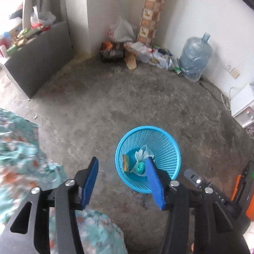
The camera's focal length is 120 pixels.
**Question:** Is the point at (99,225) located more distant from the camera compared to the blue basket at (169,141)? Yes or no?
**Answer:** No.

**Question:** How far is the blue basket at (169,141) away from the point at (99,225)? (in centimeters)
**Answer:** Roughly 39.8 centimeters.

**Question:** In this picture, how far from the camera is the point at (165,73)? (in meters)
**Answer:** Roughly 0.942 meters.

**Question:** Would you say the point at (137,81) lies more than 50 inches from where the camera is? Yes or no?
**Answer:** No.

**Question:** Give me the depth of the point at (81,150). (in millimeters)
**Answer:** Roughly 613 millimeters.

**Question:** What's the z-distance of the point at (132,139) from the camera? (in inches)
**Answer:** Roughly 20.6 inches.

